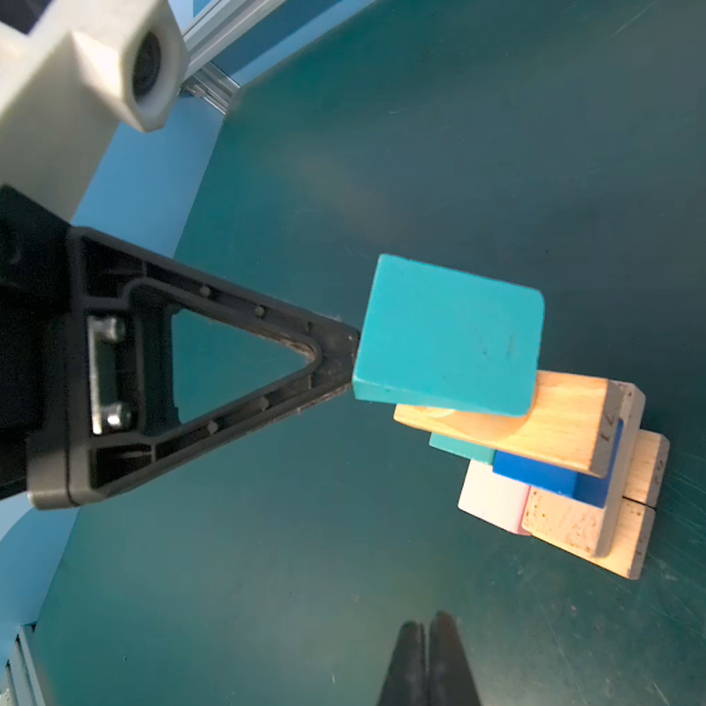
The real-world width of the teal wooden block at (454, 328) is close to 42 mm.
